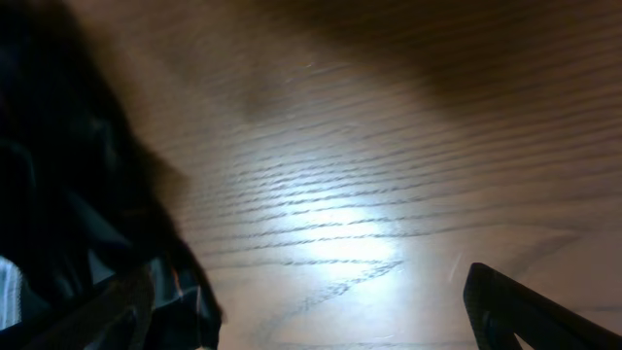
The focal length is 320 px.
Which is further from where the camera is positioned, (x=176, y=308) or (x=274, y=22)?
(x=176, y=308)

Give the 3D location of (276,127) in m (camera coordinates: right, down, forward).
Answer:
(-0.015, -0.022, 0.150)

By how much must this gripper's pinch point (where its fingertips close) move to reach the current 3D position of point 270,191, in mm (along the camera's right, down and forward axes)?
(-19, -26, 68)

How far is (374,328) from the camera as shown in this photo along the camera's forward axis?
18.9 cm

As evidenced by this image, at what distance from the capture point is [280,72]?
0.462ft

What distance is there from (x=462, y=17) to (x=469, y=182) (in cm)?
7.3

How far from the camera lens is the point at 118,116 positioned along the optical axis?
6.18 inches

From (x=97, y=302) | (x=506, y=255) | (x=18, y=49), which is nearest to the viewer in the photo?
(x=97, y=302)

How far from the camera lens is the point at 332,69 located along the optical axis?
13.8 cm

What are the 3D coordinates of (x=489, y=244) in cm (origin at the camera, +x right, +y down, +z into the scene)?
(9.3, 3.6, 16.1)

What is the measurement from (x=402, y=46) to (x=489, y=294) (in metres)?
0.099

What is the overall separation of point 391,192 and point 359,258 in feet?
0.139

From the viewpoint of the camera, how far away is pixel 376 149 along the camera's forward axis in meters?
0.149

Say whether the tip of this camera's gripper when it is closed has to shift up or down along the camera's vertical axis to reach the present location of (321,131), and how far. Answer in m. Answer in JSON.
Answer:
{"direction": "up", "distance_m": 0.055}

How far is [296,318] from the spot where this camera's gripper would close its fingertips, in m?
0.112

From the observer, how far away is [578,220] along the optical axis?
0.495 ft

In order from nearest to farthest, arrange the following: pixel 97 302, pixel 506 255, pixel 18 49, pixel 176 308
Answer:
1. pixel 97 302
2. pixel 18 49
3. pixel 506 255
4. pixel 176 308

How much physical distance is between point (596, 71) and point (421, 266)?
0.380ft

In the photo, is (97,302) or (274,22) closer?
(97,302)

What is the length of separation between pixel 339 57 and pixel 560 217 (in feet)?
0.429

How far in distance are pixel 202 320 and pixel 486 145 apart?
185 mm

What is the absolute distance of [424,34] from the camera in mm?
129

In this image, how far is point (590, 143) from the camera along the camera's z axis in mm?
138

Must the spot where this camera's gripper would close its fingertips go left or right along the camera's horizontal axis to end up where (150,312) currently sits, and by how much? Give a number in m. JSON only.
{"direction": "left", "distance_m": 0.047}

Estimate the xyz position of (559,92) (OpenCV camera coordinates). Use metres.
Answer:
(0.106, -0.034, 0.132)

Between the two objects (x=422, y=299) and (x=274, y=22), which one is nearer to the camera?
(x=274, y=22)

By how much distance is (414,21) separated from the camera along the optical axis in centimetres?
12.8
